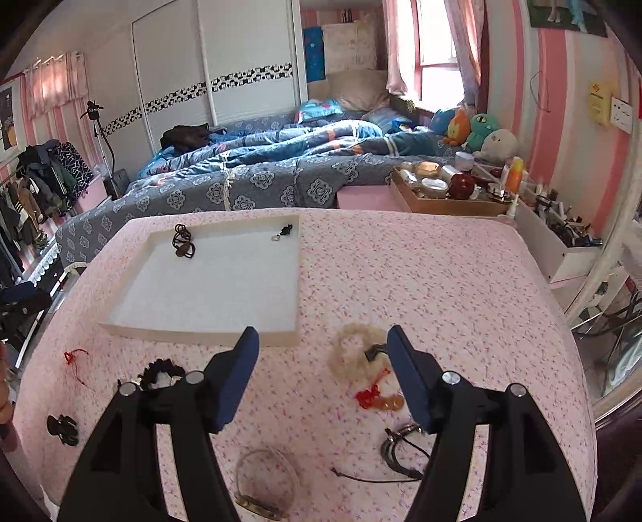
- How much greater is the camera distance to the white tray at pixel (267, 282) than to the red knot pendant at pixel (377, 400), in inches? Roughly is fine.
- approximately 5 inches
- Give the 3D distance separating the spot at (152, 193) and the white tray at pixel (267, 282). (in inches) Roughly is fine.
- approximately 33 inches
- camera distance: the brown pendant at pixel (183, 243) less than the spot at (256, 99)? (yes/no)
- yes
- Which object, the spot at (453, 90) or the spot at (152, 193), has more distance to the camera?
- the spot at (453, 90)
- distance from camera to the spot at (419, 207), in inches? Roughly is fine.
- approximately 22 inches
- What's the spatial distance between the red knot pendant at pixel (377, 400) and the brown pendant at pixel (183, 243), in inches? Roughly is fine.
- approximately 17 inches
